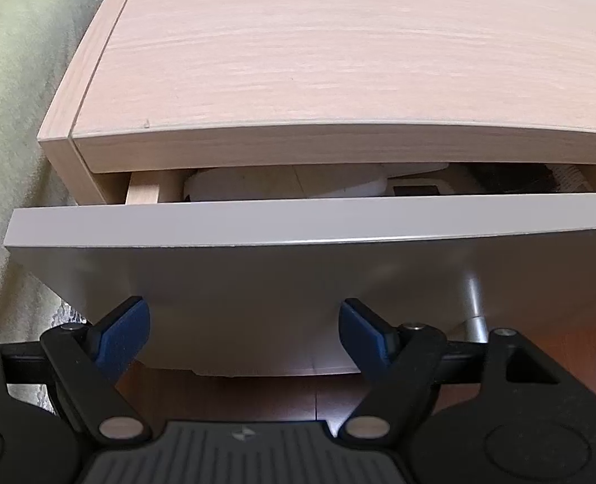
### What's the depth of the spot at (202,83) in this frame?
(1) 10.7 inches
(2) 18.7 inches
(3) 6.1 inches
3

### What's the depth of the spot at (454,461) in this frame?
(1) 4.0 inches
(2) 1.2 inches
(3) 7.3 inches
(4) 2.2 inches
4

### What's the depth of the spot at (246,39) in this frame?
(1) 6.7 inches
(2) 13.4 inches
1

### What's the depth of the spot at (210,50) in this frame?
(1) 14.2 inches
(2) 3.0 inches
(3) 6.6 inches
3

